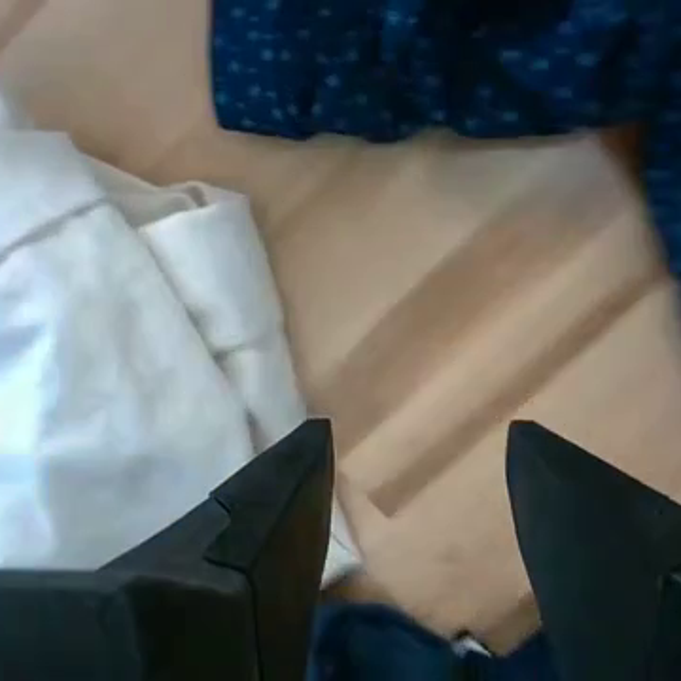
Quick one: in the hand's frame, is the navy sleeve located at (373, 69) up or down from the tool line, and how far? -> The up/down move of the end effector in its own frame that lines it up with the navy sleeve located at (373, 69) is 3 inches up.
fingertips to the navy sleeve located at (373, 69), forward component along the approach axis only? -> The navy sleeve located at (373, 69) is 8 inches ahead.
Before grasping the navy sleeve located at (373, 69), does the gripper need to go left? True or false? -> true
